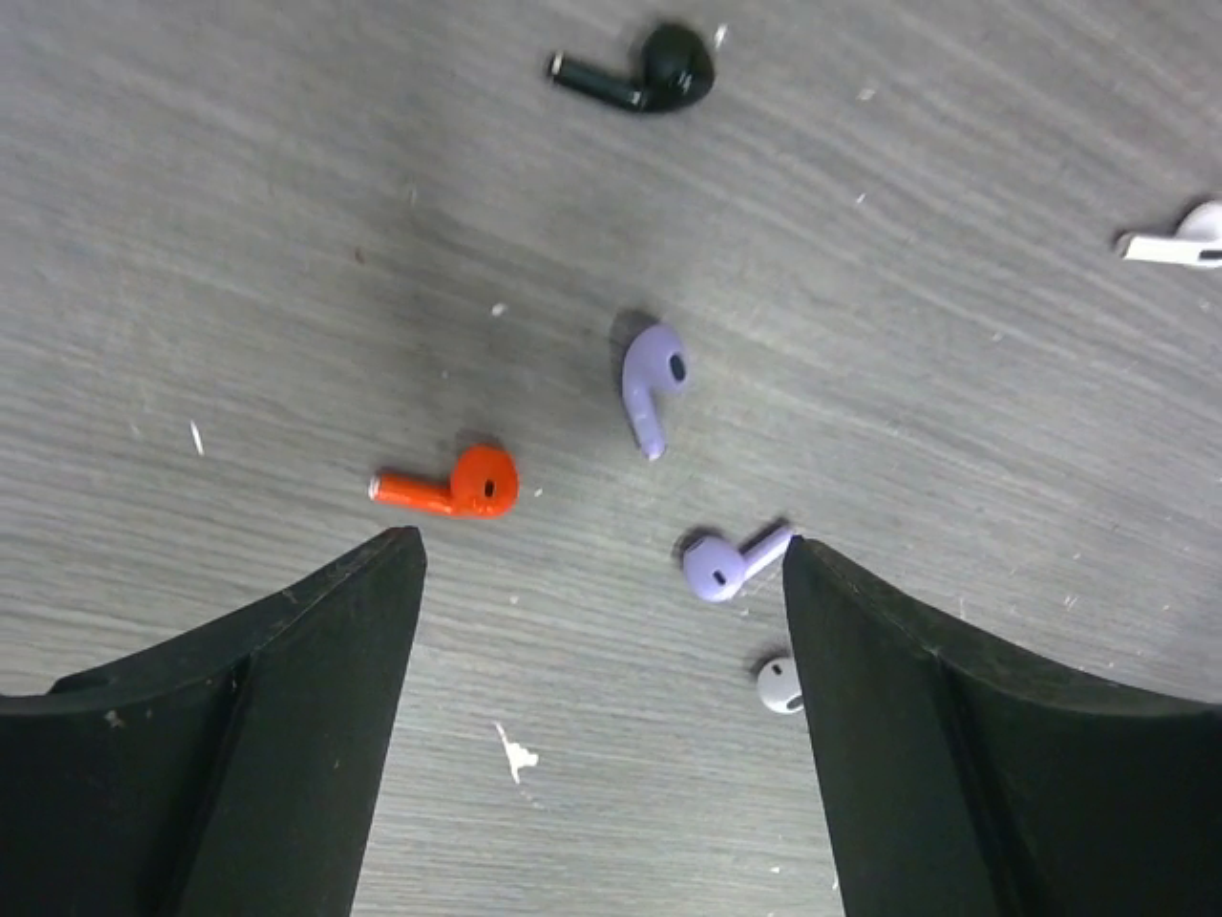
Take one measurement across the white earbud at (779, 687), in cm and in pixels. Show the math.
True size ≈ 1.7 cm
Edges: (771, 659), (786, 713)
Size in pixels = √((786 - 771)² + (713 - 659)²) = 56 px
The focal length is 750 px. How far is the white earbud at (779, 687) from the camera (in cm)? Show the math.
Distance = focal length · true size / size in pixels = 750 · 1.7 / 56 = 22.8 cm
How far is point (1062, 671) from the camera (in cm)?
8.2
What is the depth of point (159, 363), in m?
0.150
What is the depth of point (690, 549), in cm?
19.7
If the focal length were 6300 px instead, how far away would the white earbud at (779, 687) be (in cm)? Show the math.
Distance = focal length · true size / size in pixels = 6300 · 1.7 / 56 = 191.2 cm
